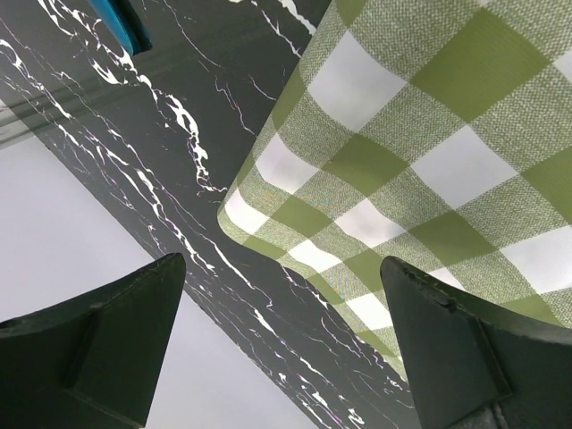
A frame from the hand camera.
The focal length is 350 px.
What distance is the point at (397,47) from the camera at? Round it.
The camera is 0.10 m from the point at (397,47).
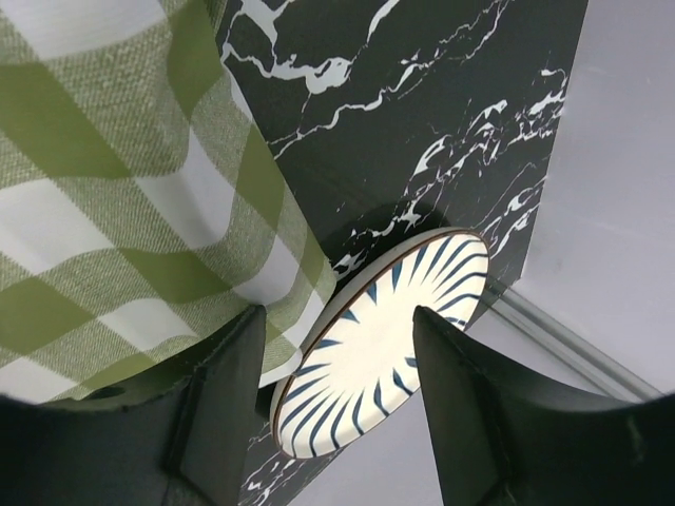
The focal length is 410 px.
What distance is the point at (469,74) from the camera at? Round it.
The camera is 0.21 m from the point at (469,74).
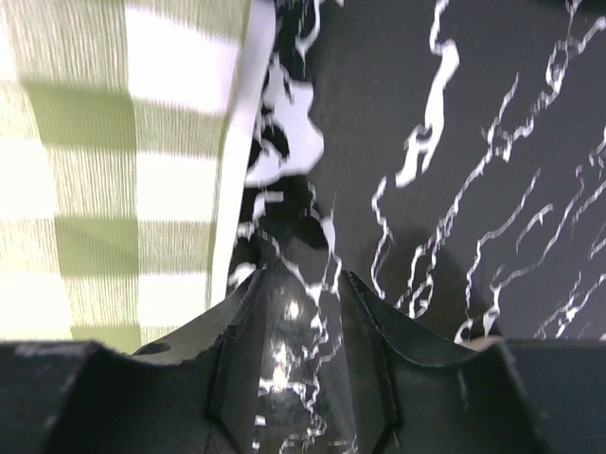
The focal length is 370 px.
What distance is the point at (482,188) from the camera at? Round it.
The camera is 0.16 m from the point at (482,188).
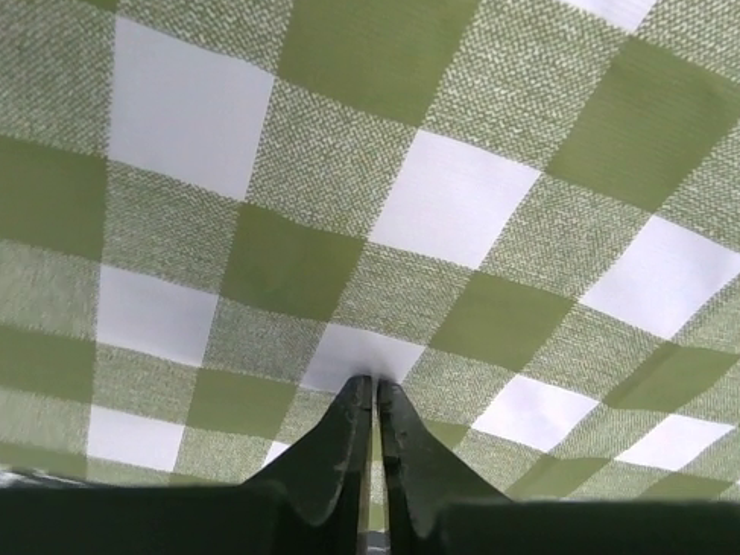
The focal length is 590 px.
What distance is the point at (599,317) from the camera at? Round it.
The camera is 0.13 m from the point at (599,317).
